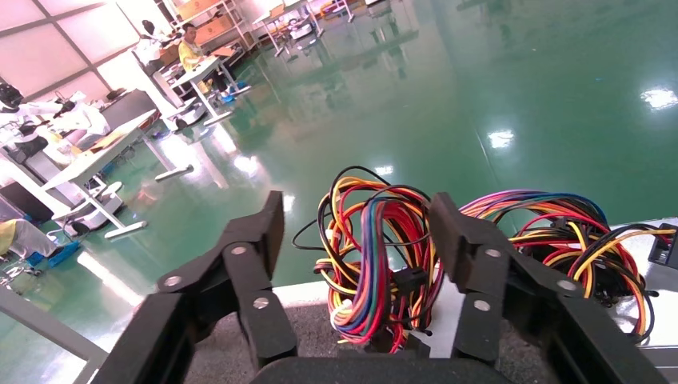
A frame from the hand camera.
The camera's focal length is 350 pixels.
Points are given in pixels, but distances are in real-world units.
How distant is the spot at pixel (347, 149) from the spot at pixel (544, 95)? 1.39 m
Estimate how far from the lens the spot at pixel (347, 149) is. 2.77 m
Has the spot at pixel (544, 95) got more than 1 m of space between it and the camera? Yes
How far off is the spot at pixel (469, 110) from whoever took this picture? 2.42 m
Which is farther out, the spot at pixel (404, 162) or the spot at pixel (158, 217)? The spot at pixel (158, 217)
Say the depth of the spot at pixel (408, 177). 2.22 m
